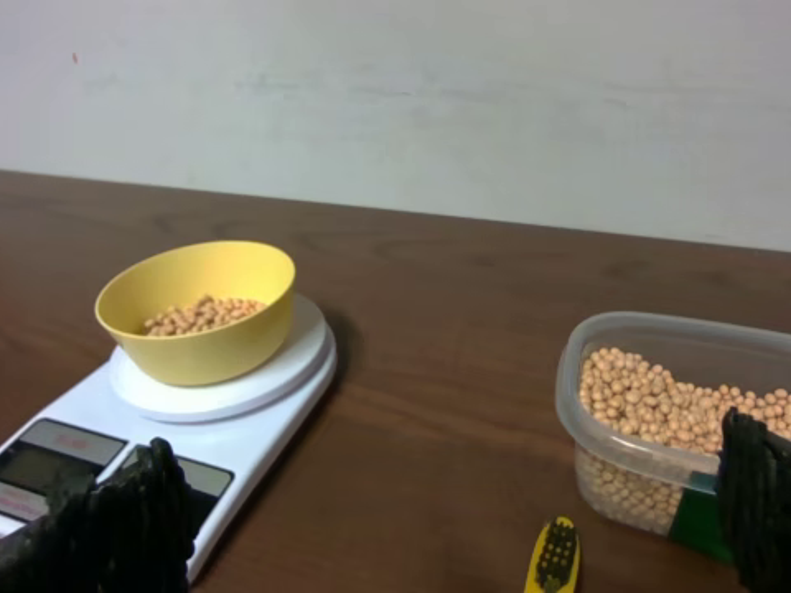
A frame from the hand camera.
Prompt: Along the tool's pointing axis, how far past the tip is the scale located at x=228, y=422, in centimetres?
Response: 18.4 cm.

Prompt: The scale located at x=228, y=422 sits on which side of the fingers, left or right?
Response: Left.

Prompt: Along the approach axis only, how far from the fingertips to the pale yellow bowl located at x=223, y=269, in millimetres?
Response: 285 mm.

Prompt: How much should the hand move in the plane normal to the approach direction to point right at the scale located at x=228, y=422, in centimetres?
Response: Left by 12.5 cm and down by 13.1 cm.

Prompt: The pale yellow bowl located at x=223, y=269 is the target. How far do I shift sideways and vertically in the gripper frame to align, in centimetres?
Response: Left by 15.6 cm and down by 7.3 cm.

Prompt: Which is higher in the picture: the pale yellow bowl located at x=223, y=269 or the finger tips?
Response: The pale yellow bowl located at x=223, y=269.

